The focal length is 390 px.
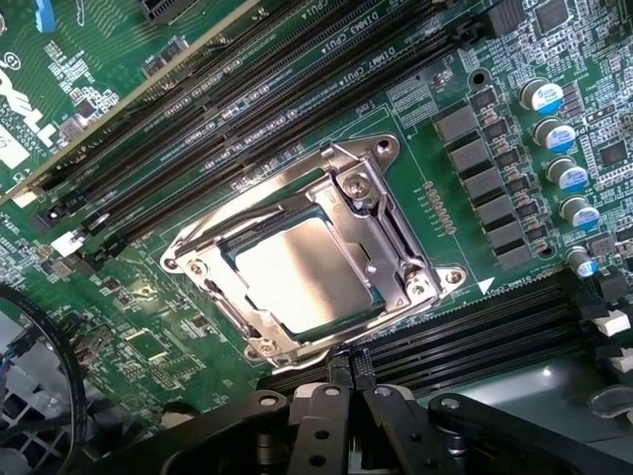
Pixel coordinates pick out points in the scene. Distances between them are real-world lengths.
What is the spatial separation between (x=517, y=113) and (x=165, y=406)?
0.210 m

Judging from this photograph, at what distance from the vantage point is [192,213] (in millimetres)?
141

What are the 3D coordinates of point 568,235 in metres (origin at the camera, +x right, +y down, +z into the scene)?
(0.086, -0.002, 0.131)

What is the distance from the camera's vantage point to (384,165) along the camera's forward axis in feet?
0.407

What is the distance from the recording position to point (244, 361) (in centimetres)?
18.2

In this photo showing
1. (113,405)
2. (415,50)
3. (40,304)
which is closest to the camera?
(415,50)

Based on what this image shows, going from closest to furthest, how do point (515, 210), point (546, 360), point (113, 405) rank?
point (515, 210)
point (546, 360)
point (113, 405)

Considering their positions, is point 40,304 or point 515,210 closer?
point 515,210

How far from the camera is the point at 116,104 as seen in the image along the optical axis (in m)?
0.125

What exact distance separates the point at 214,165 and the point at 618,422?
171mm

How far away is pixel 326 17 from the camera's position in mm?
105

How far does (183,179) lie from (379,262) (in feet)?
0.242

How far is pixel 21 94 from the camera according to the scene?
126 mm

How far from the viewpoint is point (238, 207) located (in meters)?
0.137

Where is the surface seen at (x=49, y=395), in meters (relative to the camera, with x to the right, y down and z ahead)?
(-0.163, 0.094, 0.236)

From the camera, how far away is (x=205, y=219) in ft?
0.466

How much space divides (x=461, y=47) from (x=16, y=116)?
14.4 cm

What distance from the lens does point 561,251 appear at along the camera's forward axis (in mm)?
135

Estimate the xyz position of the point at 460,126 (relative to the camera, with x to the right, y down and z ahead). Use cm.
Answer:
(4.1, -3.3, 11.0)

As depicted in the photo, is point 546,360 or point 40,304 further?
point 40,304

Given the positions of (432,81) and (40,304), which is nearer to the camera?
(432,81)

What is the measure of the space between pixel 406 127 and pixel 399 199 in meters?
0.024
